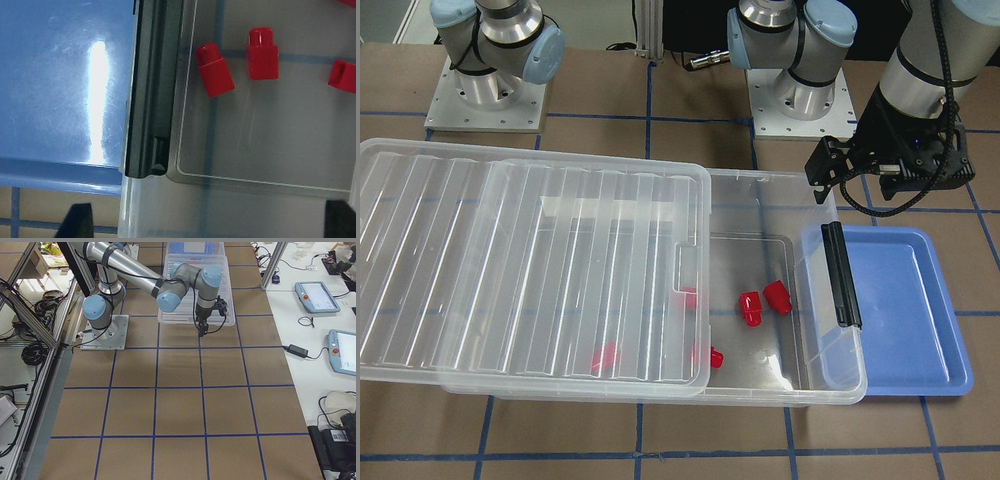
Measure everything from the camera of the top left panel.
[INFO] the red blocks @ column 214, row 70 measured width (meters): 0.031
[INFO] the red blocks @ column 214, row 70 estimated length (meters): 0.058
